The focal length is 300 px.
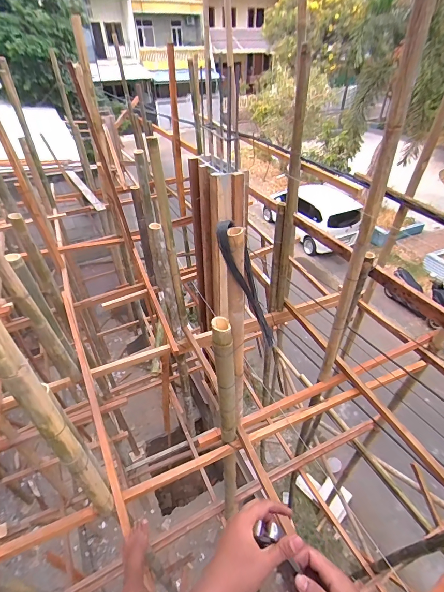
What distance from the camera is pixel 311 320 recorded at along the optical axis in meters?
2.143

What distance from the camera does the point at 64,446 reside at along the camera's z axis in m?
0.957

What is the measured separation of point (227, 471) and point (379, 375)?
3.808 ft

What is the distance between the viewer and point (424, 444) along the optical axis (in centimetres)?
159.0

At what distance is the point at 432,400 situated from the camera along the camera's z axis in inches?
56.86

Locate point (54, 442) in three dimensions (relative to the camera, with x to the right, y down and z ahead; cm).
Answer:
(-50.8, 44.2, 91.2)

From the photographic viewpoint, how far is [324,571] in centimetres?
41.6

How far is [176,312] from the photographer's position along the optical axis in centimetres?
204.6

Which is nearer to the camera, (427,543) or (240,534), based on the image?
(240,534)

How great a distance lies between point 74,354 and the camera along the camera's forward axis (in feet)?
6.191

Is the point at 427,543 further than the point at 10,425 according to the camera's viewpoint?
No

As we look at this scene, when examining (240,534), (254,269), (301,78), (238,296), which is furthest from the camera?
(254,269)

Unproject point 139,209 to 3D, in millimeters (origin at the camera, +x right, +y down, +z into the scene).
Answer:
(-607, -638, 2218)

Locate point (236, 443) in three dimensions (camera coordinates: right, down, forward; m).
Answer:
(0.076, 0.785, 1.601)

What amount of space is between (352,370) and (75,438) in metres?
1.582

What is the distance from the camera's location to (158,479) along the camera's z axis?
4.772ft

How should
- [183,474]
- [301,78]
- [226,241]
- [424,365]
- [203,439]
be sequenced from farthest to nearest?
[424,365] > [203,439] > [183,474] > [301,78] > [226,241]

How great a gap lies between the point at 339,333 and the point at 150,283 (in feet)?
5.437

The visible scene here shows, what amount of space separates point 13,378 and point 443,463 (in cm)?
191.7

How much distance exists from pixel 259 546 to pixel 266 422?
4.495ft

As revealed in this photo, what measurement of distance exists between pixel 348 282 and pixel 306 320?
715 mm

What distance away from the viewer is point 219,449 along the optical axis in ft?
5.135

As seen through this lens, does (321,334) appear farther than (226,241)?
Yes
